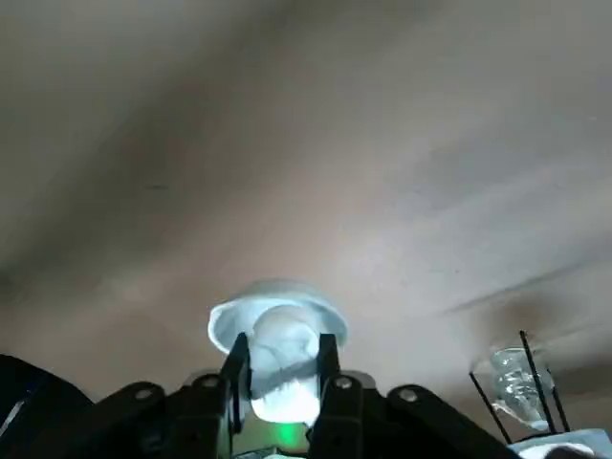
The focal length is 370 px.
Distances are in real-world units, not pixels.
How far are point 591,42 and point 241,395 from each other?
350 millimetres

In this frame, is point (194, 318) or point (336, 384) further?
point (194, 318)

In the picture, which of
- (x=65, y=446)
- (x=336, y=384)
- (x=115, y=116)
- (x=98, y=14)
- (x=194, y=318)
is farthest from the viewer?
(x=194, y=318)

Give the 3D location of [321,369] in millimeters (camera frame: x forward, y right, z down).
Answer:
(124, 5, 45)

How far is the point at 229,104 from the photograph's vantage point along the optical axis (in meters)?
0.330

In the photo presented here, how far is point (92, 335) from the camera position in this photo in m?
0.552

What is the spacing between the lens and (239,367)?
12.4 centimetres

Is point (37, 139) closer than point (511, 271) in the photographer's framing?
Yes

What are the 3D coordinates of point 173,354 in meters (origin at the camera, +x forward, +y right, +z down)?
(0.569, -0.207, 0.184)

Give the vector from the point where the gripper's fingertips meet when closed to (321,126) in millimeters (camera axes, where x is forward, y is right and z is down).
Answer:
(180, 21, -149)

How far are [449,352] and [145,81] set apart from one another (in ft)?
1.626

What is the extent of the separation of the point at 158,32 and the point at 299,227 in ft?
0.723

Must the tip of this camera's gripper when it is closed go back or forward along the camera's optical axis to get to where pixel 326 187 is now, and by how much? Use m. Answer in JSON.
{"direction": "forward", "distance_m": 0.218}

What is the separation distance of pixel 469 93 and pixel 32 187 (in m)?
0.448

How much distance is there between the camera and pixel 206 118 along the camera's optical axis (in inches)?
13.33

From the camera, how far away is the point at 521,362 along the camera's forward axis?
1.627 ft

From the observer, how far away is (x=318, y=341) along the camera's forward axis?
14.4 cm

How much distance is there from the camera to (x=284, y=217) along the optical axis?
1.312 ft

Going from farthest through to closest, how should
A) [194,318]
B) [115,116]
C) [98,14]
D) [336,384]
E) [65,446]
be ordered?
[194,318]
[115,116]
[98,14]
[336,384]
[65,446]

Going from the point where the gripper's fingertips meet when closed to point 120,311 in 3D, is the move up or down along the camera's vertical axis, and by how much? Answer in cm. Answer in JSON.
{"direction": "down", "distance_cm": 5.6}

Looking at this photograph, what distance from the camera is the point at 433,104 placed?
31.7 centimetres

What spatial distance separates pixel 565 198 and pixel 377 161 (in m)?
0.191

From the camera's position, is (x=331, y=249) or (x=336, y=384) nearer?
(x=336, y=384)

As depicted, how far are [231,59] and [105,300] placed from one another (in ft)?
1.221

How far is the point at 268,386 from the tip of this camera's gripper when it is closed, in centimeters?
2.2

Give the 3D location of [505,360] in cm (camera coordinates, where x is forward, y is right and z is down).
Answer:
(50.7, 27.2, 17.4)

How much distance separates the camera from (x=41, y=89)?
0.332 metres
